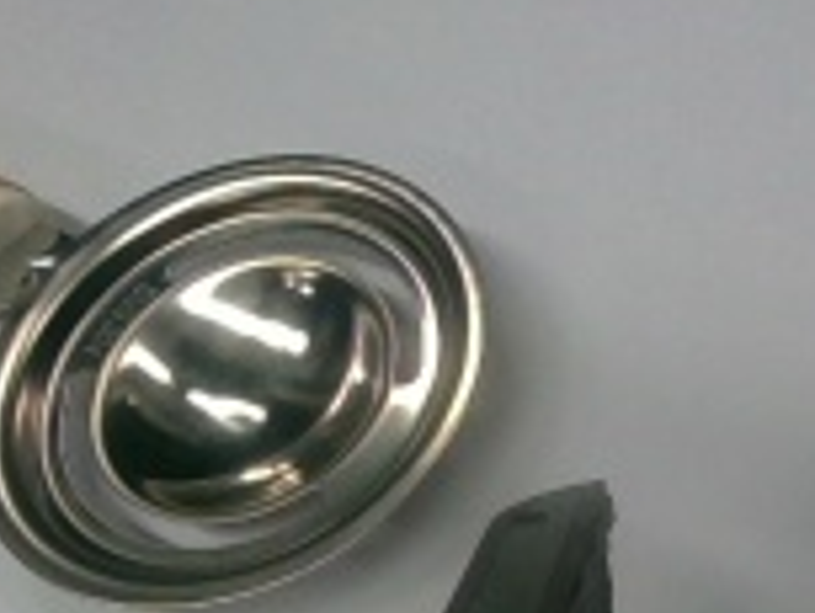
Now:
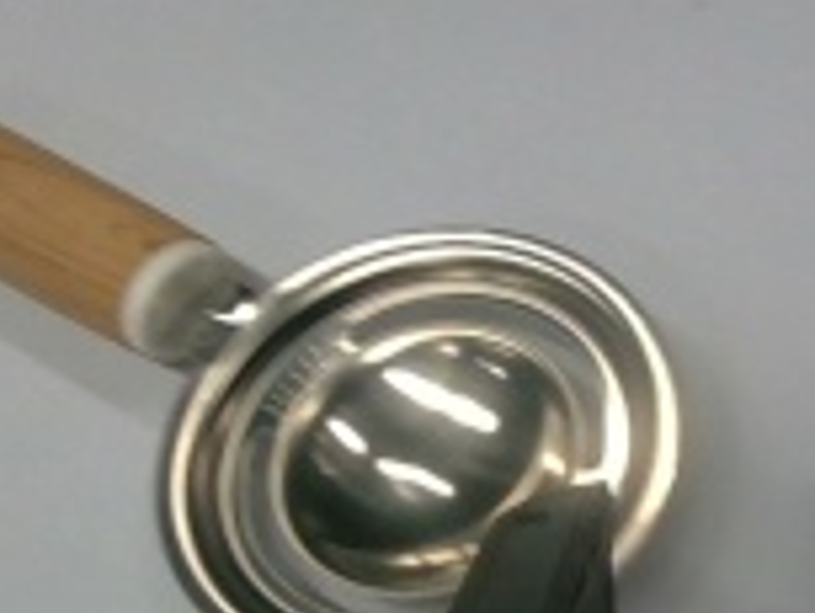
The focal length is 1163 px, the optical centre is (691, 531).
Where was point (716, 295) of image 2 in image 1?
[546, 208]
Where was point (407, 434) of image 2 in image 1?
[218, 362]
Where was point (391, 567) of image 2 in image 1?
[204, 494]
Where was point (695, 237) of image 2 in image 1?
[526, 153]
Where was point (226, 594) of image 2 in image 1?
[42, 534]
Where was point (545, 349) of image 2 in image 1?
[360, 268]
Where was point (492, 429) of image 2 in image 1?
[302, 349]
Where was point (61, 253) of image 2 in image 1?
out of view
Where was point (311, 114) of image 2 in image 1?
[145, 66]
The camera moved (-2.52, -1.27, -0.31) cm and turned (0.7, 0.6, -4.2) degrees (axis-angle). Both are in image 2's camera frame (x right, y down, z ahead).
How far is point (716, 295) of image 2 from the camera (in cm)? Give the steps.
Same point in image 1: (546, 208)
Lens distortion: small
With the camera's turn undone = (546, 208) rotated by (-0.7, -0.6, 4.2) degrees = (558, 213)
Disparity in x = 558 - 716 = -158 px
Pixels from centre = 558 - 691 = -133 px
Depth = (focal length * move right - pixels from centre * move ahead) / disparity = (1163 * (-2.52) - (-133) * (-0.31)) / (-158) = (-2930.76 - 41.23) / (-158) = -2971.99 / (-158) = 18.8 cm
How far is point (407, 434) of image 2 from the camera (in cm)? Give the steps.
Same point in image 1: (218, 362)
Lens distortion: small
With the camera's turn undone = (218, 362) rotated by (-0.7, -0.6, 4.2) degrees = (218, 341)
Disparity in x = 218 - 407 = -189 px
Pixels from centre = 218 - 691 = -473 px
Depth = (focal length * move right - pixels from centre * move ahead) / disparity = (1163 * (-2.52) - (-473) * (-0.31)) / (-189) = (-2930.76 - 146.63) / (-189) = -3077.39 / (-189) = 16.3 cm
